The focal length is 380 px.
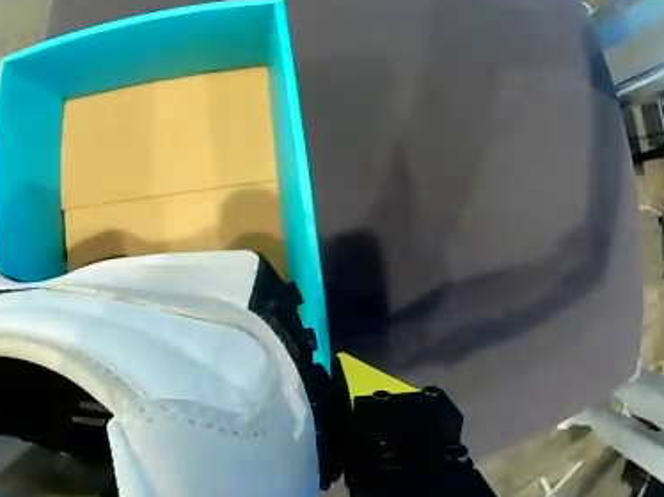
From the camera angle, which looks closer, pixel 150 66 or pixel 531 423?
pixel 150 66

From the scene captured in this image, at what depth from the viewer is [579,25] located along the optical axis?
0.52 m

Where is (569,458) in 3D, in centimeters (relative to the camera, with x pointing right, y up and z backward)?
(127.5, -114.1, -146.9)

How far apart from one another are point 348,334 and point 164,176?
28.5 centimetres

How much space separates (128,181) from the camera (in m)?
0.39

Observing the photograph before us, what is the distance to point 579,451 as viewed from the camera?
4.863 feet

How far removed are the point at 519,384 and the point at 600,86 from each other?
0.55 meters

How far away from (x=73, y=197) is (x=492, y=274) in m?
0.55

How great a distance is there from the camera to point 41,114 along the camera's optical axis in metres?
0.31

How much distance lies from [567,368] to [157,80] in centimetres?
73.5

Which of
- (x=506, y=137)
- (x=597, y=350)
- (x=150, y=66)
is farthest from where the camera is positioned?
(x=597, y=350)

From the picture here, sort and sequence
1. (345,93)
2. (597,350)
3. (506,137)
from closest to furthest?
(345,93) < (506,137) < (597,350)

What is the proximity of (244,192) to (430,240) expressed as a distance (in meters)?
0.23

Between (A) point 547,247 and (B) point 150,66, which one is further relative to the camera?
(A) point 547,247

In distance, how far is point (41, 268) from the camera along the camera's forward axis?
0.32 m

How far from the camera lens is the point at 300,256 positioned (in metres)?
0.33

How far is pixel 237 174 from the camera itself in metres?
0.41

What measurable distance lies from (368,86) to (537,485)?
2031mm

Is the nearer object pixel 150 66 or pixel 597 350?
pixel 150 66

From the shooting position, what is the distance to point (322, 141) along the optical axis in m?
0.43

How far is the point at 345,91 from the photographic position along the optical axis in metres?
0.44

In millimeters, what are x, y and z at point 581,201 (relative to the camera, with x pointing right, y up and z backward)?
(406, 65, -508)

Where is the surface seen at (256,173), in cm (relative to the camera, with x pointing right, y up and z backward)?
(-8.5, 8.5, -41.4)
